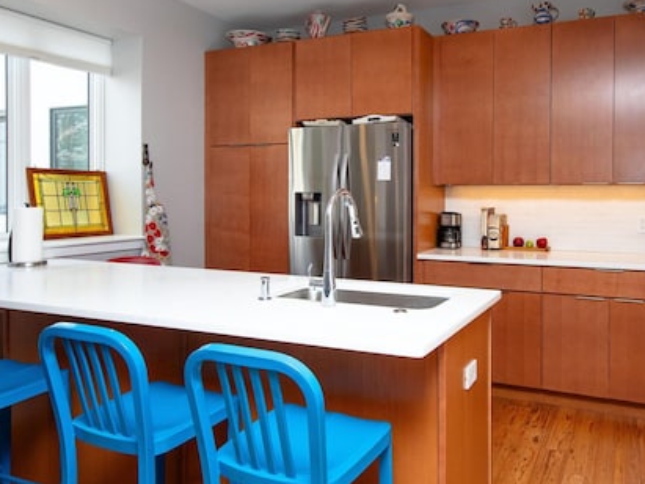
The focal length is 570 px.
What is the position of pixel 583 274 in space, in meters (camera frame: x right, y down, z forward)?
(1.50, 0.19, 3.15)

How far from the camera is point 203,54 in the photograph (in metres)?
4.39

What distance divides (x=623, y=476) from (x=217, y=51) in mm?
3809

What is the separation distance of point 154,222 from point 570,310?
2.66 metres

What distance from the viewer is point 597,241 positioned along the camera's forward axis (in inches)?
143

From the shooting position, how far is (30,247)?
115 inches

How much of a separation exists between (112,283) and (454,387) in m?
1.43

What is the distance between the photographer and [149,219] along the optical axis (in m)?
3.87

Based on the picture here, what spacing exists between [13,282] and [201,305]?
1.06 meters

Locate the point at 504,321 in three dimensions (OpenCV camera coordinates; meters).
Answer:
(1.11, 0.48, 3.40)

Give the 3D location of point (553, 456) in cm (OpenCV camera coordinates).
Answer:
(111, 103, 269)

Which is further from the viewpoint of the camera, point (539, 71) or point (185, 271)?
point (539, 71)

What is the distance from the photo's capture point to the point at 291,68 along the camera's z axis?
410cm

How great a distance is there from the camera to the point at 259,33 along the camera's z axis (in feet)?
14.0

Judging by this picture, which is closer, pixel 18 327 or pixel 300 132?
pixel 18 327

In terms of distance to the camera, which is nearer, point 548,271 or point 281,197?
point 548,271

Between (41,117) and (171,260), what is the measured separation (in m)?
1.24

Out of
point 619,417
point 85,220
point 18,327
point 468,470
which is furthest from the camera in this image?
point 85,220

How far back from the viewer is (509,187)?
12.8 ft

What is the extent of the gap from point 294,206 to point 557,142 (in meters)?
1.83

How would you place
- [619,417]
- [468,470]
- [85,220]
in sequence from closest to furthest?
1. [468,470]
2. [619,417]
3. [85,220]

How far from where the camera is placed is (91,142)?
4.02 m

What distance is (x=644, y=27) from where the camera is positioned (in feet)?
10.2
